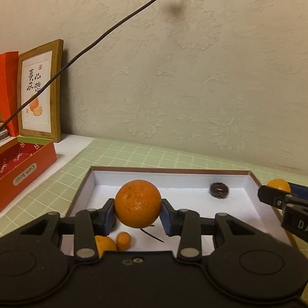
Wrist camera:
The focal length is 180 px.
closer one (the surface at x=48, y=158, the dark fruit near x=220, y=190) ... the dark fruit near x=220, y=190
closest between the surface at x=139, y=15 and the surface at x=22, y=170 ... the surface at x=22, y=170
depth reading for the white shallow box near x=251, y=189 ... 31.9 cm
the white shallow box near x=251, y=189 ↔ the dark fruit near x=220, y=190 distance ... 7.4 cm
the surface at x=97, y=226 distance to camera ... 9.9 cm
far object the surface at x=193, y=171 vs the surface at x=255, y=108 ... the surface at x=255, y=108
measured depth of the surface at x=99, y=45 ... 43.7 cm
